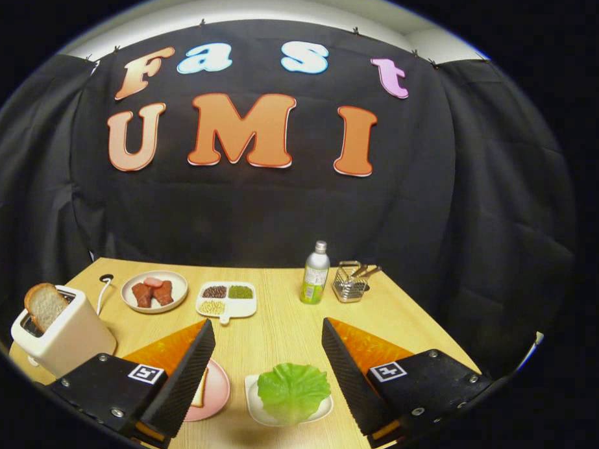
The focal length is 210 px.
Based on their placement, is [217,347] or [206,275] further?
[206,275]

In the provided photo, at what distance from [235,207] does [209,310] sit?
437mm

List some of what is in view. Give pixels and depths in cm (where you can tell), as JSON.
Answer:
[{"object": "lettuce leaf", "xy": [293, 391]}, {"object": "black cloth wall", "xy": [263, 207], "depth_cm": 76.7}, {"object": "counter", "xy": [276, 331], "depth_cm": 44.4}, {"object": "toaster", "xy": [62, 333]}, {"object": "bottle", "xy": [315, 274], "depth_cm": 52.9}]

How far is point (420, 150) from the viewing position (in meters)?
0.77

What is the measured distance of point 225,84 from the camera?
1.900ft

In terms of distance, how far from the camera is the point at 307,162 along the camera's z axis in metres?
0.73

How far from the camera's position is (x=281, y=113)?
64.9 centimetres

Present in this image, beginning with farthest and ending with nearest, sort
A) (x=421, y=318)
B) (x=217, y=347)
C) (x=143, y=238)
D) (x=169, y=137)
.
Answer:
(x=143, y=238) > (x=169, y=137) > (x=421, y=318) > (x=217, y=347)

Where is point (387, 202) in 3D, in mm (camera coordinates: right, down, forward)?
(365, -108, 820)

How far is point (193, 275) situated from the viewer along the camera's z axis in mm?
629

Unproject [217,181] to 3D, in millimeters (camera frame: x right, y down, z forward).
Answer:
(-289, -183, 712)

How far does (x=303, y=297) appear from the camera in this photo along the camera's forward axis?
1.852ft

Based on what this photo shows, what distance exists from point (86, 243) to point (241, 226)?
82.3cm

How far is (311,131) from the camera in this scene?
69.1cm

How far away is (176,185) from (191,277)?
398mm

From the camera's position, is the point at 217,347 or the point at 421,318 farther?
the point at 421,318

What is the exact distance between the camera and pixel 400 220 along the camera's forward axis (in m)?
0.85

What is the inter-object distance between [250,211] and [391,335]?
656 mm
